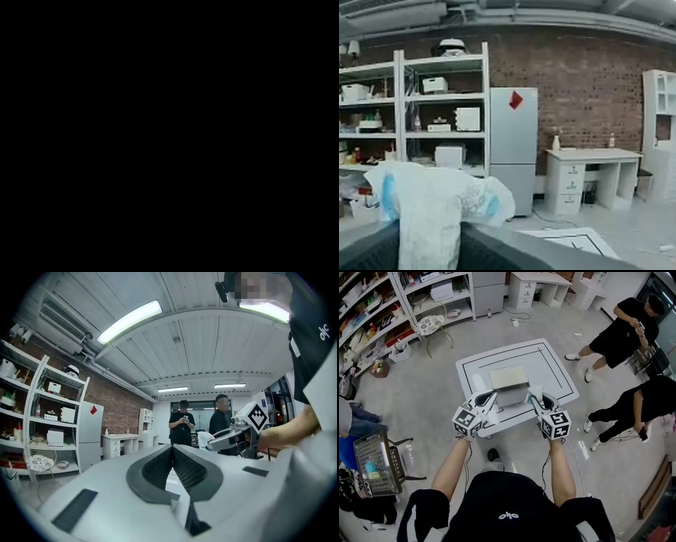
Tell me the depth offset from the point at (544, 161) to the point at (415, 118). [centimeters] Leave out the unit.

-90

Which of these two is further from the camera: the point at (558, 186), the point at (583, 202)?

point at (583, 202)

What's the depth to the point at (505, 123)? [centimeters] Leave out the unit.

216

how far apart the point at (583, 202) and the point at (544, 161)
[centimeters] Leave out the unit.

84

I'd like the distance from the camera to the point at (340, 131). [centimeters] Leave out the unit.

182

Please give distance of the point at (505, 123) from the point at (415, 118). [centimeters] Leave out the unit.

106

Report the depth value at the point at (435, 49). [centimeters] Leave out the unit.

192

